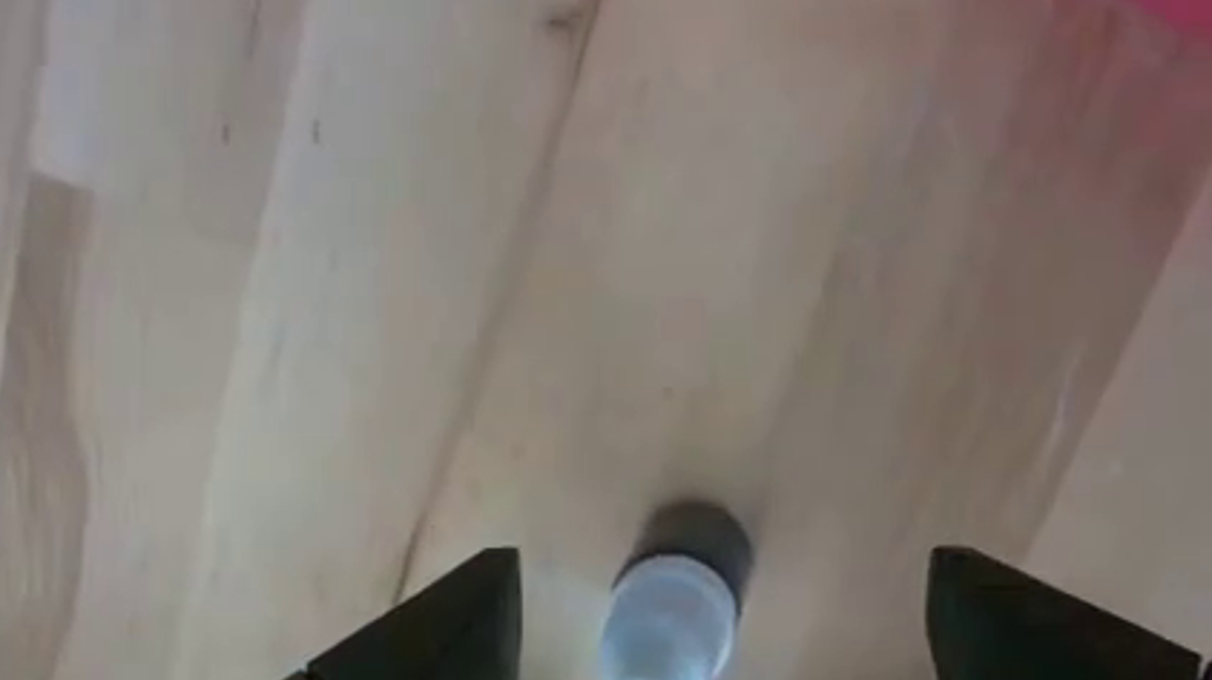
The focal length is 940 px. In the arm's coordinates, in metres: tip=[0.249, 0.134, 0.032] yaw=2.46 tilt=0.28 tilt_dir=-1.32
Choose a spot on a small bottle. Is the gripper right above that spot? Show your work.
Small bottle: at (676, 601)
Going straight down, the gripper lands at: (781, 510)
Offset right in the picture ≈ -0.010 m
Offset up in the picture ≈ -0.003 m
Picture right, in the arm's axes = (cos(yaw), sin(yaw)) = (cos(2.46), sin(2.46)) = (-0.777, 0.630)
Picture up, in the arm's axes = (-sin(yaw), cos(yaw)) = (-0.630, -0.777)
Move = offset right × picture right + offset up × picture up = -0.010 × (-0.777, 0.630) + (-0.003) × (-0.630, -0.777) = (0.010, -0.004) m
Target = tip + move = (0.249, 0.134) + (0.010, -0.004) = (0.259, 0.130) m
Distance to move = √(0.010² + (-0.004)²) = 0.011 m
Lined up (within 0.02 m)? 0.011 < 0.02, so yes
